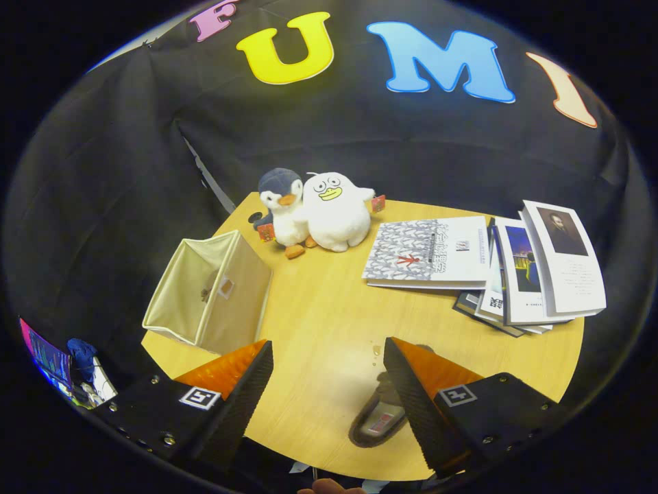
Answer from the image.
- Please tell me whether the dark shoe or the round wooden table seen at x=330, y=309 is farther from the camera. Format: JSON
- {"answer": "round wooden table"}
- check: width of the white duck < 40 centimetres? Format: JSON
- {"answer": true}
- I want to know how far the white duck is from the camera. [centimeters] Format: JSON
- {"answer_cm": 46.7}
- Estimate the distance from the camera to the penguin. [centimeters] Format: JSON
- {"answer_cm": 48.5}
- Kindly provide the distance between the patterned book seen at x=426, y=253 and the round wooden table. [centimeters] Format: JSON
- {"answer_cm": 23.5}
